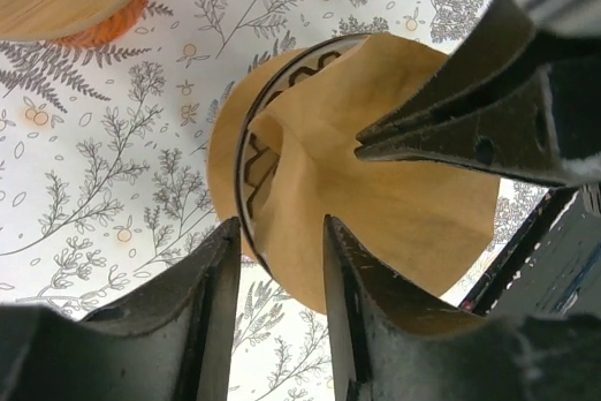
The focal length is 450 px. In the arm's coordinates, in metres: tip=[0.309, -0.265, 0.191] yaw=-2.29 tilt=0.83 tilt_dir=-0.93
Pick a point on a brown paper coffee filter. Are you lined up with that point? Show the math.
Brown paper coffee filter: pixel (421, 216)
Spot straight below the gripper: (263, 214)
Gap right in the picture ≈ 0.067 m
Gap up in the picture ≈ -0.002 m
Picture right, in the arm's axes = (cos(yaw), sin(yaw)) = (cos(-2.29), sin(-2.29)) = (-0.659, -0.752)
Picture up, in the arm's axes = (-sin(yaw), cos(yaw)) = (0.752, -0.659)
Move = gap right * picture right + gap up * picture up = 0.067 * (-0.659, -0.752) + (-0.002) * (0.752, -0.659) = (-0.046, -0.049) m
New position = tip + move = (0.309, -0.265) + (-0.046, -0.049) = (0.263, -0.314) m
Distance to move = sqrt((-0.046)^2 + (-0.049)^2) = 0.067 m
Lined up (within 0.02 m)? 0.067 >= 0.02, so no
